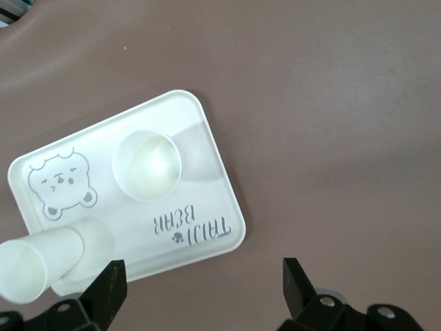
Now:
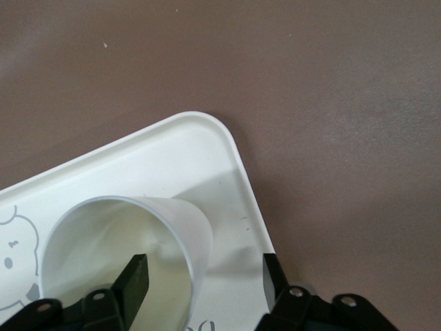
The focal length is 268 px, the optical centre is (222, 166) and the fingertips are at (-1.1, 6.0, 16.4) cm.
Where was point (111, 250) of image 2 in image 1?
[137, 168]
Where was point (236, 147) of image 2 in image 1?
[202, 110]
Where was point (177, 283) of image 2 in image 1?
[172, 183]
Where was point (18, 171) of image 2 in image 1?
[72, 126]
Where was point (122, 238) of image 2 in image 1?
[143, 159]
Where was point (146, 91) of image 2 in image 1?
[151, 77]
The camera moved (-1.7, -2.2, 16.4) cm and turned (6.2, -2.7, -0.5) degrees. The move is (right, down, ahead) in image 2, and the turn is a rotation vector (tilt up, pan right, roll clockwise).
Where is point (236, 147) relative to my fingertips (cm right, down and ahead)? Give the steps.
Match in image 1: (202, 110)
Lens distortion: small, but the point shifts too little to triangulate reliably
Depth by eye ≈ 18.4 cm
Right of the camera = (x − centre x) × depth ÷ focal length = (236 − 222) × 18.4 ÷ 268 = 1.0 cm
Down from the camera = (y − centre y) × depth ÷ focal length = (147 − 166) × 18.4 ÷ 268 = -1.3 cm
From the fingertips = (right, down, depth) − fingertips = (1.0, -1.3, 18.4) − (-1.1, 6.0, 16.4) = (2.1, -7.3, 2.0) cm
If I closed now, would that point be between the fingertips? no
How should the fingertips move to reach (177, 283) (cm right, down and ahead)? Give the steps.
Match in image 1: (172, 183)
Lens distortion: small
Corrected for the turn = (172, 183) rotated by (-6.2, 2.7, 0.5) degrees = (184, 212)
Shift in y = 212 − 283 = -71 px
Pixels from centre = 212 − 166 = 46 px
Depth = (focal length × move down − pixels from centre × move ahead) ÷ shift = (268 × (-2.2) − 46 × 16.4) ÷ (-71) = (-589.6 − 754.4) ÷ (-71) = -1344 ÷ (-71) = 18.9 cm
Right of the camera = (x − centre x) × depth ÷ focal length = (177 − 222) × 18.9 ÷ 268 = -3.2 cm
Down from the camera = (y − centre y) × depth ÷ focal length = (283 − 166) × 18.9 ÷ 268 = 8.3 cm
From the fingertips = (right, down, depth) − fingertips = (-3.2, 8.3, 18.9) − (-1.1, 6.0, 16.4) = (-2.1, 2.3, 2.5) cm
If I closed now, would that point be between the fingertips? no
